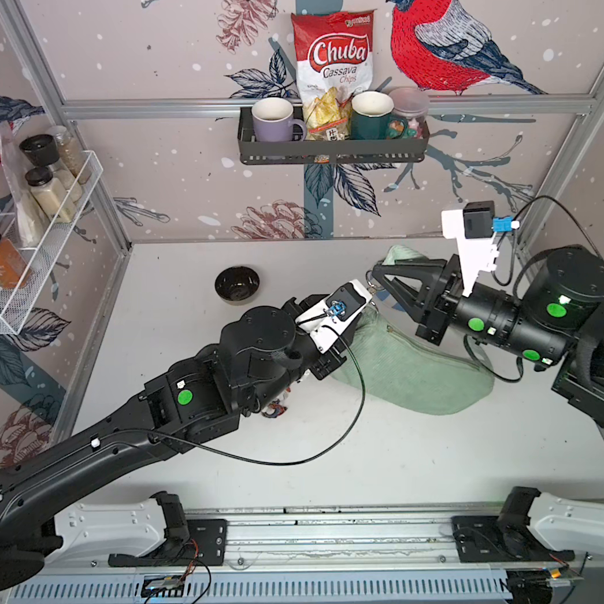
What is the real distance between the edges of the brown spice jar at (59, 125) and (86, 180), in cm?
12.0
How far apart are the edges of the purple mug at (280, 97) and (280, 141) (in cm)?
9.0
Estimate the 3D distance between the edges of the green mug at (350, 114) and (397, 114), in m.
0.10
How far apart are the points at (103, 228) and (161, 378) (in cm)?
88.9
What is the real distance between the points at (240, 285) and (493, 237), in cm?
75.8
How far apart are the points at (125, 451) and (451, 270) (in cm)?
37.9
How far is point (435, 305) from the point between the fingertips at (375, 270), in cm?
8.1
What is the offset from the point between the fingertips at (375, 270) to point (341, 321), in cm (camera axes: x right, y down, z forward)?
-4.4, 5.6, -4.1
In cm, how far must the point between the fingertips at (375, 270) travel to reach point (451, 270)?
8.6
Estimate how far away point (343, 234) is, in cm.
126.4
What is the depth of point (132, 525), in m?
0.58
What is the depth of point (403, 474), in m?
0.83
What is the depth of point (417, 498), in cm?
79.5
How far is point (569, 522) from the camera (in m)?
0.58
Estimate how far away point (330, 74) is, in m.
0.81
